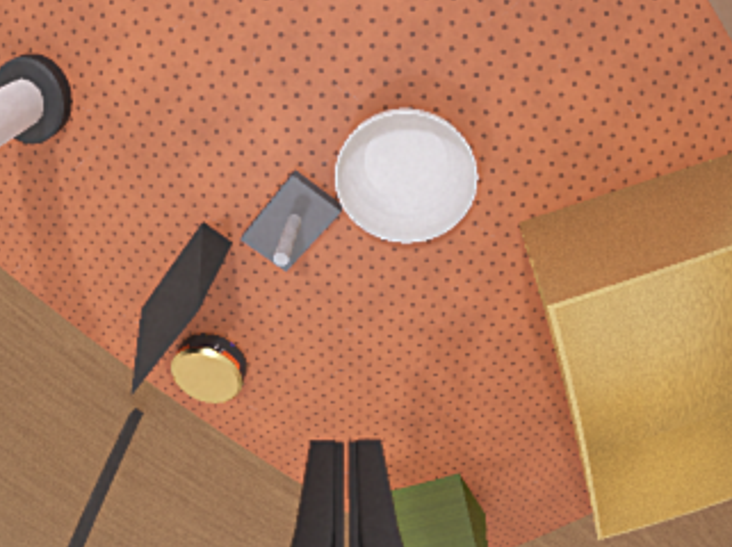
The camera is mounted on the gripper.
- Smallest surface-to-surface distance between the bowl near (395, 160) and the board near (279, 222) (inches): 0.8
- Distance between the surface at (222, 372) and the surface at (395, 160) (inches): 11.7
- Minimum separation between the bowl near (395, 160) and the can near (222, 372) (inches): 8.8
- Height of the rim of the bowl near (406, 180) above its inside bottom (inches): 1.6
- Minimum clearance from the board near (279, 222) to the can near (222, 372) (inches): 4.9
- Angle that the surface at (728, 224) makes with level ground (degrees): 90
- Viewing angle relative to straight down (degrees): 33
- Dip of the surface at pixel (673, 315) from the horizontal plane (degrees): 0
